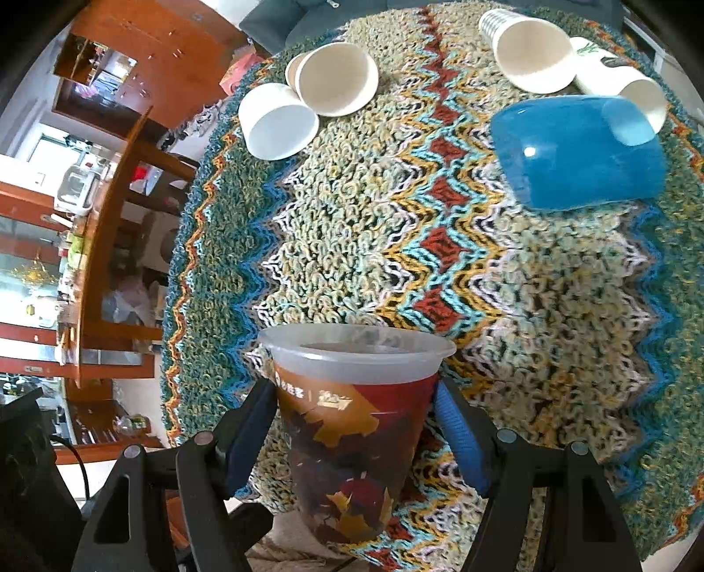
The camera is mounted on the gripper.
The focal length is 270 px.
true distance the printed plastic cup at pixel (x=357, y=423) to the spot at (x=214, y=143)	39 cm
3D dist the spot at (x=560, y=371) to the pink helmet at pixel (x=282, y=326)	Not in frame
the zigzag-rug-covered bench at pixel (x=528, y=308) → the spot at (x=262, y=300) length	19 cm
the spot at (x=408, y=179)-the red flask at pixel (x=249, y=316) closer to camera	Can't see any red flask
